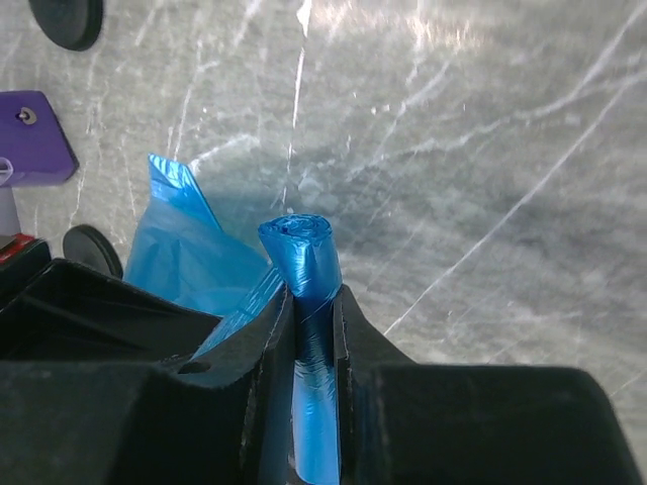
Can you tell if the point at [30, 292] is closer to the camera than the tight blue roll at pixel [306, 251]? no
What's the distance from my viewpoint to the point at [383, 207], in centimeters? 32.5 cm
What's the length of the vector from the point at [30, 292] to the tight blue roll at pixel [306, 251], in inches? 4.1 in
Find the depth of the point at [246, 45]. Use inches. 13.2 in
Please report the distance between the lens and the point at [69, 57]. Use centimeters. 44.7 cm
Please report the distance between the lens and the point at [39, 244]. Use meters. 0.153 m
